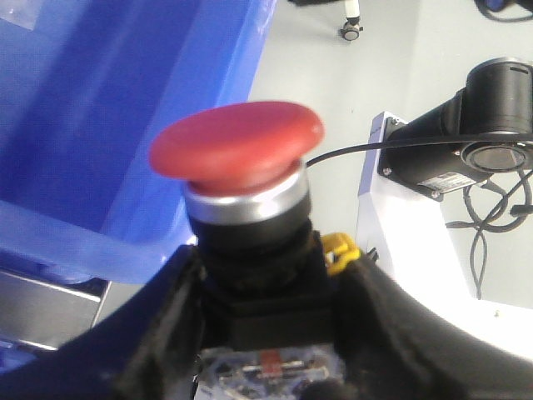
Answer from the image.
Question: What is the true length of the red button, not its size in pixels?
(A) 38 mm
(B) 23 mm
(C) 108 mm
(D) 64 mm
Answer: A

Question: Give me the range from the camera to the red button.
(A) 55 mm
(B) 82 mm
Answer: B

